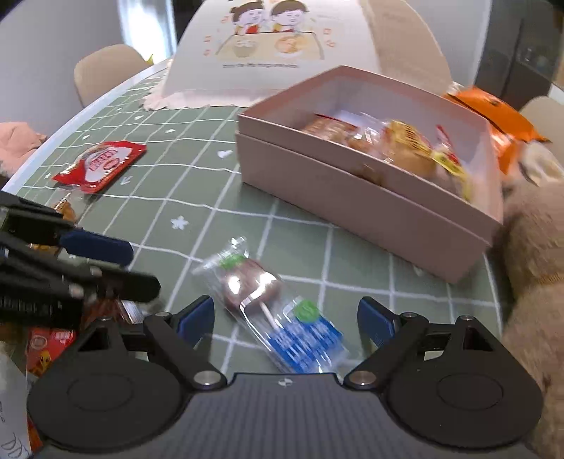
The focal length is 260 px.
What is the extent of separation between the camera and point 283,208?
0.697 ft

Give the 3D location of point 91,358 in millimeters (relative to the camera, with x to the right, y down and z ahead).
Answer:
(-53, 33, 52)

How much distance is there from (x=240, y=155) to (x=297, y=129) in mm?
87

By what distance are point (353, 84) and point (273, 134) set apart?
7.35 inches

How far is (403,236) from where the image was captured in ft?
0.548

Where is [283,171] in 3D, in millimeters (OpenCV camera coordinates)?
(-1, -50, 194)

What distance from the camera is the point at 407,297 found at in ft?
0.531

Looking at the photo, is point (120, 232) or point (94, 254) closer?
point (94, 254)

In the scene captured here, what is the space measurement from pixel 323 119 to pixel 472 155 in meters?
0.188

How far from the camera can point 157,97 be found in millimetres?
381

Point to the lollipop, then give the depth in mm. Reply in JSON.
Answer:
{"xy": [267, 311], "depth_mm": 149}

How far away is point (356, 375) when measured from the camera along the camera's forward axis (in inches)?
2.21

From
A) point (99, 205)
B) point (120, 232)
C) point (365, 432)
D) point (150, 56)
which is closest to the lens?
point (365, 432)

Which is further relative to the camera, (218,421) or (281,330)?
(281,330)

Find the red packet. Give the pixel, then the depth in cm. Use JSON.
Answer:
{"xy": [102, 165], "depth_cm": 24.1}

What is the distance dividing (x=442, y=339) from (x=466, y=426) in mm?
46

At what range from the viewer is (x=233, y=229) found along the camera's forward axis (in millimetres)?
199

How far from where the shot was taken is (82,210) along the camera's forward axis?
8.60 inches

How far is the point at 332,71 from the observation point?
0.263 meters
